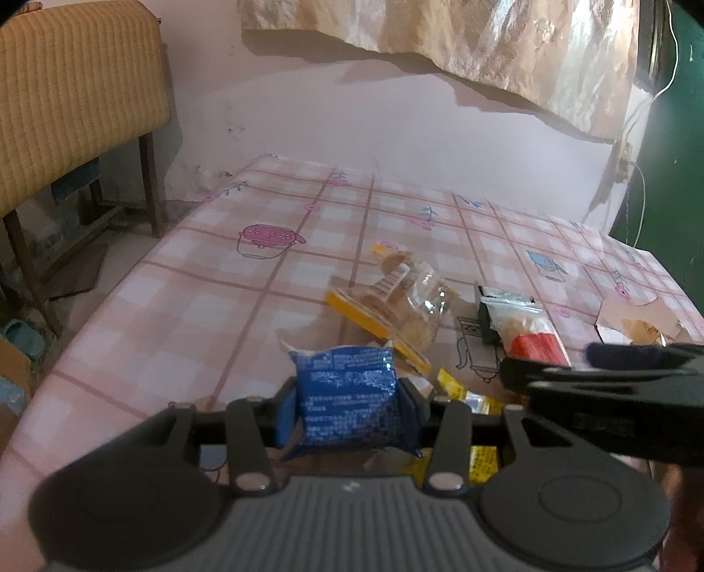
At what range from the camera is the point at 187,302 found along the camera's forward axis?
8.64 inches

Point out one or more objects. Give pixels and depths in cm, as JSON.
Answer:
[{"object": "pink checked tablecloth", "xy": [211, 282], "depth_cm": 24.2}, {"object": "wall", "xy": [352, 132], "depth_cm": 86.3}]

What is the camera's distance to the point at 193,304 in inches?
8.66

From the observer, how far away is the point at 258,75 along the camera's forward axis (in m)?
0.747

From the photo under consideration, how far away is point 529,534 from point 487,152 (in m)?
1.040

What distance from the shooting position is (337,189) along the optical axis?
0.426 meters

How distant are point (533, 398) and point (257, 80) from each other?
1012mm

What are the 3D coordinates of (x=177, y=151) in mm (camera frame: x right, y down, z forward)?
(-588, -521, 896)

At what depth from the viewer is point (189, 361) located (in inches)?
7.20

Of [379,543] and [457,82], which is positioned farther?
[457,82]

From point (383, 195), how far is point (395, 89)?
0.576m

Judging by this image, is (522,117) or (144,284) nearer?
(144,284)

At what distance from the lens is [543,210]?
957 millimetres

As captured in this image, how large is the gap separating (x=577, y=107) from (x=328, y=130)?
0.800m

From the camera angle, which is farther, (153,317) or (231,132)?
(231,132)

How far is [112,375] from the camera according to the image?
0.158 m

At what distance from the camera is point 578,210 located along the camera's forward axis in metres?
0.929

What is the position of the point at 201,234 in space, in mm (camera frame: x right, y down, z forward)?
(-146, -69, 290)
